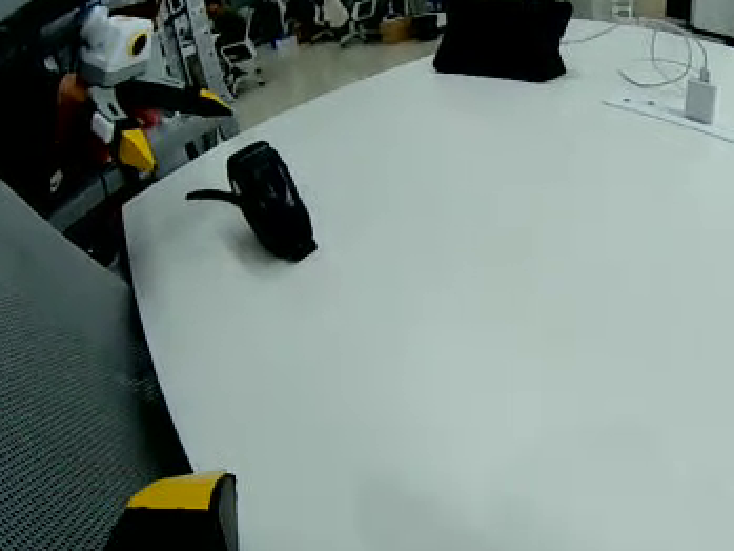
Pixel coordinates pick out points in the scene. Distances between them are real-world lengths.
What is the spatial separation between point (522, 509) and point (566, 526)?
22mm

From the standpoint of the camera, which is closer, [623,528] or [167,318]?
[623,528]

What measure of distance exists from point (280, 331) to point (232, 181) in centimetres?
15.0

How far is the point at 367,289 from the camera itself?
1.065 feet

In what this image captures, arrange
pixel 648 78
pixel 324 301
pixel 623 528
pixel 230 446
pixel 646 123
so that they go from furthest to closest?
pixel 648 78 > pixel 646 123 > pixel 324 301 > pixel 230 446 > pixel 623 528

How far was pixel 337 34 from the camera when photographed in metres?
4.488

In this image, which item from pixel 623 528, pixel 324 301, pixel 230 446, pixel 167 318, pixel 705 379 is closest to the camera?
pixel 623 528

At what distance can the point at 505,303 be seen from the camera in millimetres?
277

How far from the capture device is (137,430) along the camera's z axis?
0.288 metres

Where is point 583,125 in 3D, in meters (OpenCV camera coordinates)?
(0.241, -0.176, 0.449)

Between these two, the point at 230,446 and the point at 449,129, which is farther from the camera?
the point at 449,129

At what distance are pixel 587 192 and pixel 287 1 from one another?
5499mm

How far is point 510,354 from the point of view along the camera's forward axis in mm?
246

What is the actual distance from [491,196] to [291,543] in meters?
0.310

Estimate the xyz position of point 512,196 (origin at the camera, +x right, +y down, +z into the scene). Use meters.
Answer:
(0.123, -0.069, 0.367)

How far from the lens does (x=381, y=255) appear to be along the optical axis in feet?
1.148

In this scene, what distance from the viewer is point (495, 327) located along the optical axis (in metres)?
0.264

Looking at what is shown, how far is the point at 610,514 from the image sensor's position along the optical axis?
15.9 cm

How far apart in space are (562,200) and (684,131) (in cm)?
22.1

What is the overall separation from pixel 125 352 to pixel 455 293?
29.6 centimetres

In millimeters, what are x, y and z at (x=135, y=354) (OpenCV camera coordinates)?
(-219, 70, 372)

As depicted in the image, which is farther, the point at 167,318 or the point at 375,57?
the point at 375,57

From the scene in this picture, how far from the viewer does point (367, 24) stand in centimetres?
441.7
